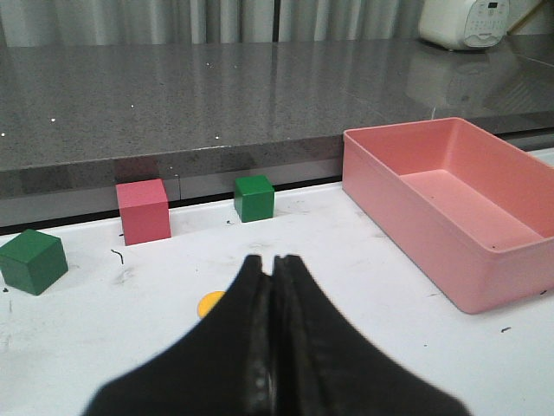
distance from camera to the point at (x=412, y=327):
46.8 centimeters
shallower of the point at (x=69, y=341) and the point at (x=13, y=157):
The point at (x=69, y=341)
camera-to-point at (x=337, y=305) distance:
48.8 centimeters
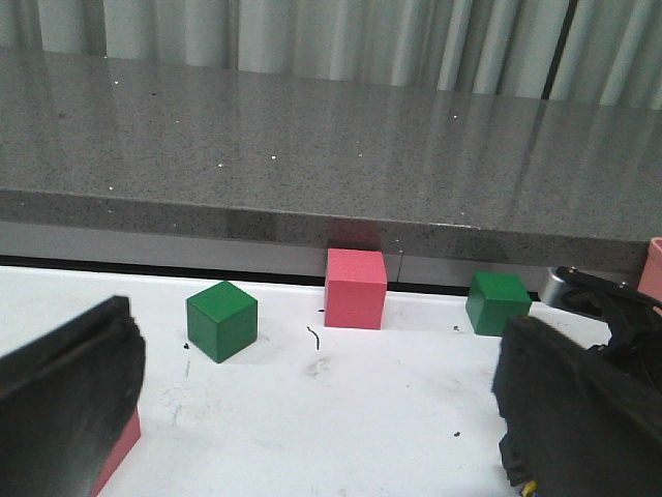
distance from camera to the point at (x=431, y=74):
112.3 centimeters
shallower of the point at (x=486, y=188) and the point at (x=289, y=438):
The point at (x=289, y=438)
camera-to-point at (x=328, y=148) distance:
71.6 centimeters
